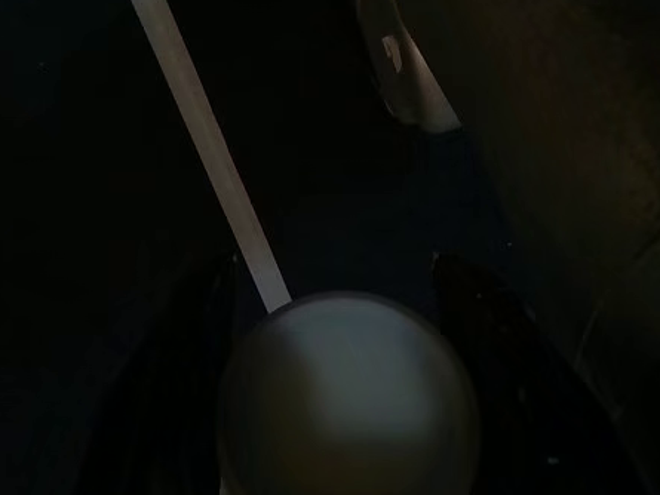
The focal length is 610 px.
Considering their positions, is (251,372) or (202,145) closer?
(251,372)

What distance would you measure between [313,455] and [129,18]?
0.54 metres

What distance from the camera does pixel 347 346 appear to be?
0.09 m

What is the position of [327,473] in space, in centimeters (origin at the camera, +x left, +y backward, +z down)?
(0.0, -7.8, 2.8)

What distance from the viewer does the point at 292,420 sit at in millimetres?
81

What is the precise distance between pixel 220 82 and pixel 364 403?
1.713 ft

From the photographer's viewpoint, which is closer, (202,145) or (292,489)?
(292,489)

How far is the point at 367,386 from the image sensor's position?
0.272ft

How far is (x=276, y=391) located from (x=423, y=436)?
2.0cm

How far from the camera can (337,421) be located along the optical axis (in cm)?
8.1

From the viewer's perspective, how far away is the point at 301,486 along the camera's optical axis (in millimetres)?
78

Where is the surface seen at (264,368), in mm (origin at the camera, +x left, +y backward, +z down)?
(9, -86, 17)

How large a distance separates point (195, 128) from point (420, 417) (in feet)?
1.73

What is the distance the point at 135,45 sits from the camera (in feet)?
1.76

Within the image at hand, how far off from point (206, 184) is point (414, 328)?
0.53m

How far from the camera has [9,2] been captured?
51.2cm

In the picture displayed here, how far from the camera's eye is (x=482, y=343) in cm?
8.4

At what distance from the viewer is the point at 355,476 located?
0.253 ft

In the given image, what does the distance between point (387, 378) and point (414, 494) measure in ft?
0.05

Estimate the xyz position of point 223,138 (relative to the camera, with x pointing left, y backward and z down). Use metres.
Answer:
(0.104, -0.580, -0.106)
